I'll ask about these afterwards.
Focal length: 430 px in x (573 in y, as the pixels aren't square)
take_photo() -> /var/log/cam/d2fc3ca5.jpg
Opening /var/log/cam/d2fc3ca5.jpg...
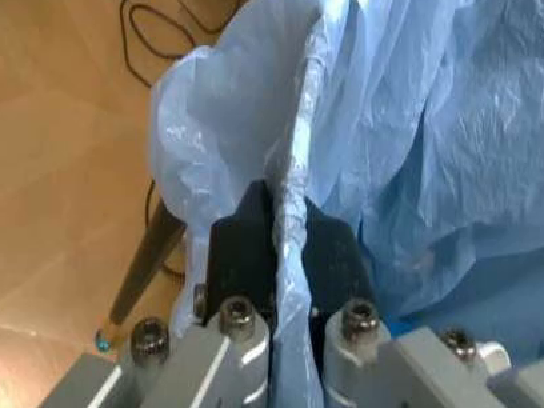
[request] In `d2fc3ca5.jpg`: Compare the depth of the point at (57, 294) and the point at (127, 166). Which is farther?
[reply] point at (127, 166)
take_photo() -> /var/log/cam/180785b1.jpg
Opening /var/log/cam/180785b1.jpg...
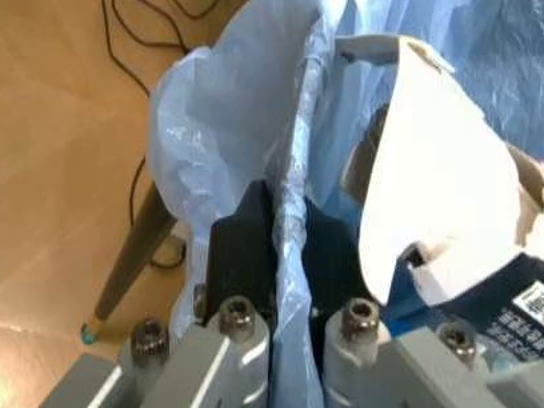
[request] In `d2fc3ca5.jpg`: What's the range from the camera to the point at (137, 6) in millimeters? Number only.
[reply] 1106
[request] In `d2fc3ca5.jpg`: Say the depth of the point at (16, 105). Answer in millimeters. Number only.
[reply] 869
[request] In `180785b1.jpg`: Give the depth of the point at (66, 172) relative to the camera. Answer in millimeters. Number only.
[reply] 880
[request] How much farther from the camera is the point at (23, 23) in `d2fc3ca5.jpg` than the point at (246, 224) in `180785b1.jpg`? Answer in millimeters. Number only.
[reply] 828
